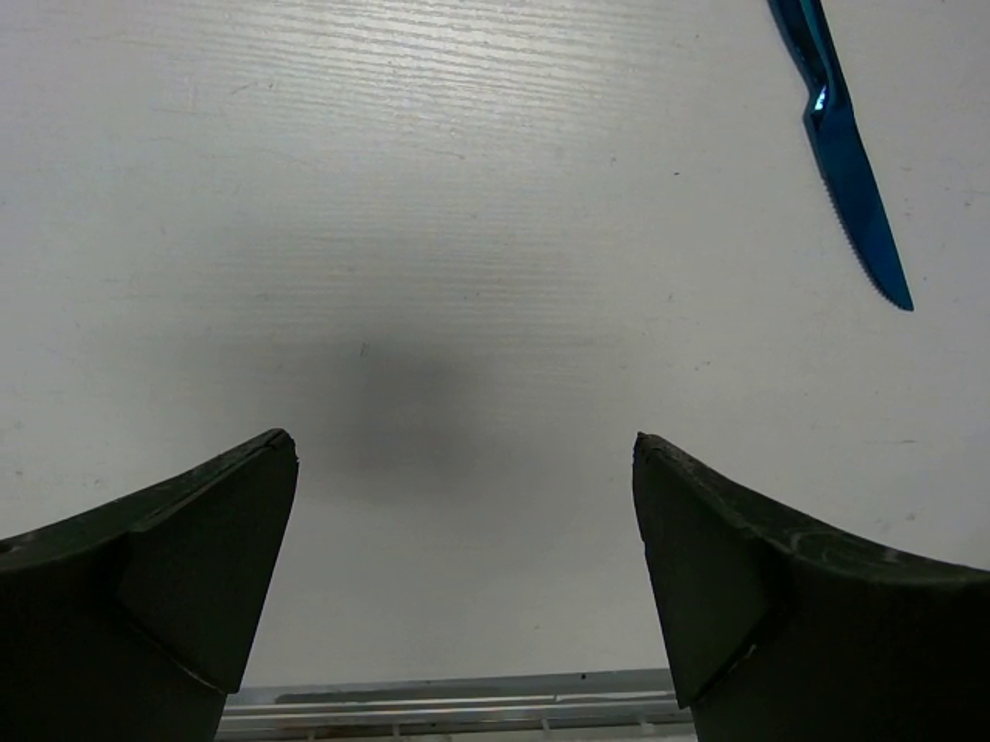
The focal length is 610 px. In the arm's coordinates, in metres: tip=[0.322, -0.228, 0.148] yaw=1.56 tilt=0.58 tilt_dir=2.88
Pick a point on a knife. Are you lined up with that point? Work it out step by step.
Knife: pixel (829, 122)
Going straight down, the gripper lands at: (425, 319)
Offset right in the image ≈ 0.179 m
Offset up in the image ≈ 0.085 m
Image right, in the arm's axes = (cos(yaw), sin(yaw)) = (cos(1.56), sin(1.56)) = (0.011, 1.000)
Image up, in the arm's axes = (-sin(yaw), cos(yaw)) = (-1.000, 0.011)
Move = offset right × image right + offset up × image up = 0.179 × (0.011, 1.000) + 0.085 × (-1.000, 0.011) = (-0.083, 0.180) m
New position = tip + move = (0.322, -0.228) + (-0.083, 0.180) = (0.239, -0.048) m
Length of the move = √((-0.083)² + 0.180²) = 0.198 m
Lined up (within 0.02 m)? 0.198 ≥ 0.02, so no
